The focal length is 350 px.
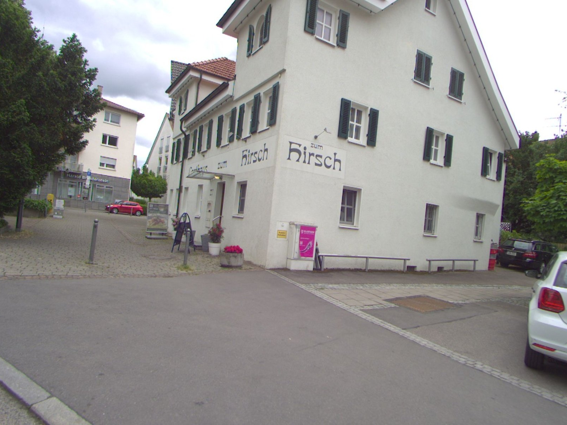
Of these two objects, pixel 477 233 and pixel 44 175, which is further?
pixel 477 233

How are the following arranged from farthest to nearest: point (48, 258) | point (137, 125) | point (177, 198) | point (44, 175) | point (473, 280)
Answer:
1. point (137, 125)
2. point (177, 198)
3. point (473, 280)
4. point (44, 175)
5. point (48, 258)

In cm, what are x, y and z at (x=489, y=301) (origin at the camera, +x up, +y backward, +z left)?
(-207, -826, -499)

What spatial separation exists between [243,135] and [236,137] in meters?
0.47

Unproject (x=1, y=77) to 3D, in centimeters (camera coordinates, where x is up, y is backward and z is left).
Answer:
(291, -817, 634)

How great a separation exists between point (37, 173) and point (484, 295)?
12.3m

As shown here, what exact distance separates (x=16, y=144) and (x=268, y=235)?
21.2 ft

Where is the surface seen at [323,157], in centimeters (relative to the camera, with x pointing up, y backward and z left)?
(153, -1014, -117)

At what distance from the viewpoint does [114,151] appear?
41953 mm

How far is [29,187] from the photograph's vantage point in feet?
33.9

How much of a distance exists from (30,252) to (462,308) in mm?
9337

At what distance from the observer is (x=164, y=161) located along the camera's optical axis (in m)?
53.1

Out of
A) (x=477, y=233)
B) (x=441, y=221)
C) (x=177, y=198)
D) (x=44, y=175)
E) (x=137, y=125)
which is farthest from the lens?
(x=137, y=125)

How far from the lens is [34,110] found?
8.82 m

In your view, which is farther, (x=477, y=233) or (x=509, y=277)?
(x=477, y=233)

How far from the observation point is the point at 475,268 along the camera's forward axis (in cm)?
1372

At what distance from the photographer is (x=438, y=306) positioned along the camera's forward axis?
7.21m

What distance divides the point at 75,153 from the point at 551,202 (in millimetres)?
12389

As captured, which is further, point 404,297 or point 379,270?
point 379,270

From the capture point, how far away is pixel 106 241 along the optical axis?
40.6 ft

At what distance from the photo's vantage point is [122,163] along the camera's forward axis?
42.5 meters

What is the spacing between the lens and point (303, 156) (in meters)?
9.83

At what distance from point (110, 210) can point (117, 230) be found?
22.3m
